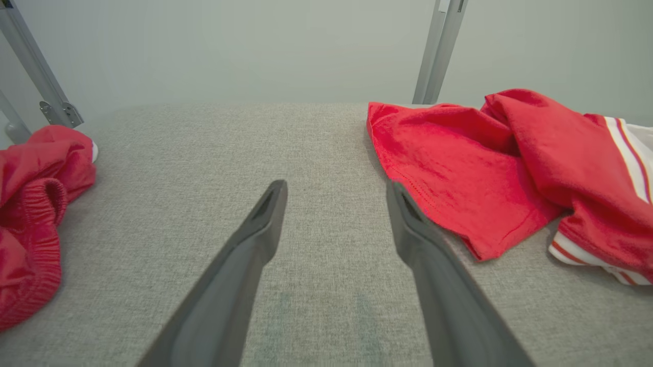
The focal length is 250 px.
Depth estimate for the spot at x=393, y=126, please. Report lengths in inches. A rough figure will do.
10 inches.
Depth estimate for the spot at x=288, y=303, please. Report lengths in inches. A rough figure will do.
6 inches.
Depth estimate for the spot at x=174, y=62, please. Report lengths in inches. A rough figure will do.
24 inches.
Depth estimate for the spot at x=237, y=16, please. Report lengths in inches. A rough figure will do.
22 inches.
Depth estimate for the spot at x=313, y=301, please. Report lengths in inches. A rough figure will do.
6 inches.
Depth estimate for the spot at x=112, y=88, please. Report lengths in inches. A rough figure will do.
26 inches.
